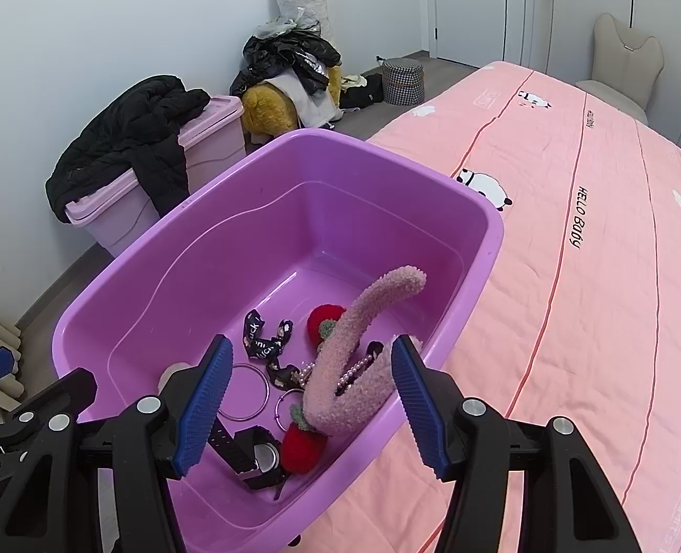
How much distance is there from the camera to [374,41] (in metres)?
1.942

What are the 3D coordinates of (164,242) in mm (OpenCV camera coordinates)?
(-163, -31, 266)

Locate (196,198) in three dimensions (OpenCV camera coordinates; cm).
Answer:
(-13.5, -7.4, 27.8)

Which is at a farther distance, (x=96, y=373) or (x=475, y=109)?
(x=475, y=109)

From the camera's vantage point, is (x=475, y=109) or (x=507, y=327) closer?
(x=507, y=327)

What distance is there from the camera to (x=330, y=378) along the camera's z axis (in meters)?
0.316

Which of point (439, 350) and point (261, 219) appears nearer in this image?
point (439, 350)

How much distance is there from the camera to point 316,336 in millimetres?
368

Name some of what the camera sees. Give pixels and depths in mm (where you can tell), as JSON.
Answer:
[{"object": "pink panda-print bed", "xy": [598, 278]}, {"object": "fuzzy pink headband", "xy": [334, 361], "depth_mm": 326}]

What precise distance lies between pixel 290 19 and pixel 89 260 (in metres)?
1.514

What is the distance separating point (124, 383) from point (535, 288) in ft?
1.768

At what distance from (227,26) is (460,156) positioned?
132.1 centimetres

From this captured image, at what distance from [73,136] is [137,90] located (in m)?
0.455

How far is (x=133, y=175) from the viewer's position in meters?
0.751

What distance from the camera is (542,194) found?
53.1 cm

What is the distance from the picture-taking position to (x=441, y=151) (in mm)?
612

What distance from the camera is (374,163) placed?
31.7 cm

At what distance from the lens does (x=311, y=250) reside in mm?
461
